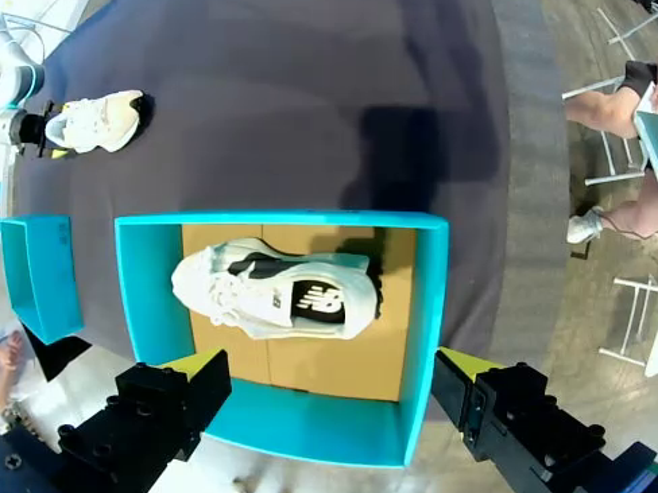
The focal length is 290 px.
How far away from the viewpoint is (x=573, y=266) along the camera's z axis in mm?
937

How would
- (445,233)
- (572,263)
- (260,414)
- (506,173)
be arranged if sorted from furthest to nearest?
(572,263), (260,414), (506,173), (445,233)

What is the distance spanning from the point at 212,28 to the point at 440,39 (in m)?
0.38

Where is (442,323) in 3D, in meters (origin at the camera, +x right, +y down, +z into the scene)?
(0.160, 0.110, 0.370)

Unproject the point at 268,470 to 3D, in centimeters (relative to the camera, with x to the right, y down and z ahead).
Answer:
(-41.7, 154.0, 147.8)

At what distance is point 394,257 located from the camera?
367 mm

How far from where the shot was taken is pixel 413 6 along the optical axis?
30.6cm

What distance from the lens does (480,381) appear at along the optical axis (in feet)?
0.24

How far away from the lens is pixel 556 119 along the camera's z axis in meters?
0.29

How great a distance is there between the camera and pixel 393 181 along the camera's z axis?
0.35 metres

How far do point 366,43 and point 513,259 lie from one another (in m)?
0.37

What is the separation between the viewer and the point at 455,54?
0.31 meters

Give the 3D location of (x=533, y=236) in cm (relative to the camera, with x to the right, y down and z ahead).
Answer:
(28.9, -1.4, 32.9)

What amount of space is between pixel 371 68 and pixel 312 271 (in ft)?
0.94

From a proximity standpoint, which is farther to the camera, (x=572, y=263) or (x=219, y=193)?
(x=572, y=263)

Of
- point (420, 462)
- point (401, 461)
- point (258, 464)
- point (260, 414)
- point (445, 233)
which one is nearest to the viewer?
point (445, 233)

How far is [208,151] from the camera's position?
39.4cm

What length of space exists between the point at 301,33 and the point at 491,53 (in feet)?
0.95

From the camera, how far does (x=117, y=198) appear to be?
442mm

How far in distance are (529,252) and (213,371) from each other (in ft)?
1.34

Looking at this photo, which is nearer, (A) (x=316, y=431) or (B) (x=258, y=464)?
(A) (x=316, y=431)

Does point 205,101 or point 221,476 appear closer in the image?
point 205,101

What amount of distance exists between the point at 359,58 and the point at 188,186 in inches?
12.72
